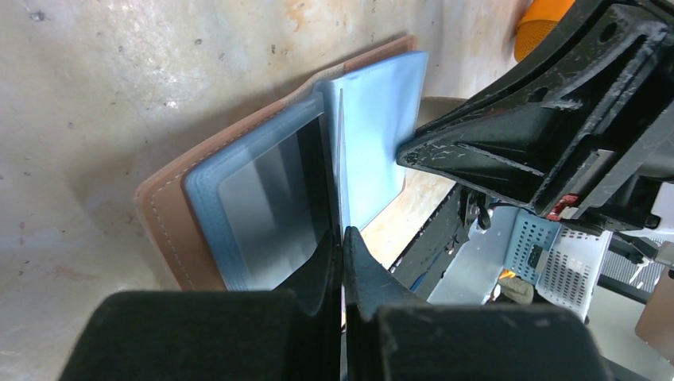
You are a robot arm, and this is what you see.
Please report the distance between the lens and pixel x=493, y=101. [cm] 17.5
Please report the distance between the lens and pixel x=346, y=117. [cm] 15.1
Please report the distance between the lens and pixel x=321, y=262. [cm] 10.1
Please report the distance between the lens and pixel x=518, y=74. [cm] 17.4
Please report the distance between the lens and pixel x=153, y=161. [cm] 10.1
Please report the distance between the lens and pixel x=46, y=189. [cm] 8.3
